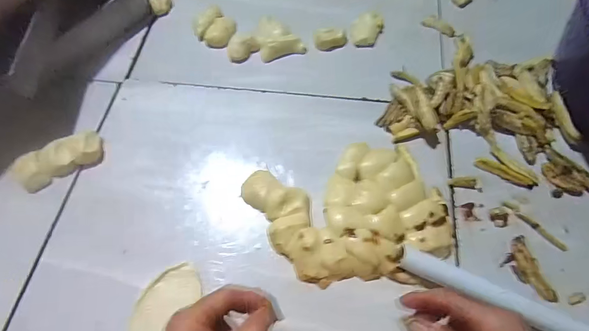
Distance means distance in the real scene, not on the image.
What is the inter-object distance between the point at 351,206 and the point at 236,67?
297mm

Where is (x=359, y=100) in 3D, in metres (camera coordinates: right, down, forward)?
(0.099, -0.099, 0.493)

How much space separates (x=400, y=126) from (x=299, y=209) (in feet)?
0.629

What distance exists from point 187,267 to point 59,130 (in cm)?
30.3

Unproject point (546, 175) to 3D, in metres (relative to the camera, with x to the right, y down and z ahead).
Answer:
(0.325, 0.013, 0.419)

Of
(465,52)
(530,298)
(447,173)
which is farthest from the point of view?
(465,52)

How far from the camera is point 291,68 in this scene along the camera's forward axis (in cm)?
53.0

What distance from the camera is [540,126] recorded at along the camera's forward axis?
1.380 ft

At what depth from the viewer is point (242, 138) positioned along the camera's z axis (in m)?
0.480

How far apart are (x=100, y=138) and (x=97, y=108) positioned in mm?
69

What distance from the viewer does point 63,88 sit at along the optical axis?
1.578 ft

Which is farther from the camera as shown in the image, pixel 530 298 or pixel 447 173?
pixel 447 173

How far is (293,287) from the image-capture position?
1.248 ft

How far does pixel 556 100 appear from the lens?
44.8 cm

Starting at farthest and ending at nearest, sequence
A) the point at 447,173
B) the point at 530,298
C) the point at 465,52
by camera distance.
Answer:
the point at 465,52 > the point at 447,173 > the point at 530,298

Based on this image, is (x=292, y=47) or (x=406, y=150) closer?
(x=406, y=150)

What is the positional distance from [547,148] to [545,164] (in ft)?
0.075

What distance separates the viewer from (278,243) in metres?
0.387

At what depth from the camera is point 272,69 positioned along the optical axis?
53.1 cm

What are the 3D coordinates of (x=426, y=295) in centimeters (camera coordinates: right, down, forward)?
(11.5, 11.4, 28.4)

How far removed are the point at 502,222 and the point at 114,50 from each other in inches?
24.68

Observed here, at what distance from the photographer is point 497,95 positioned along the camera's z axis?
45.0 centimetres
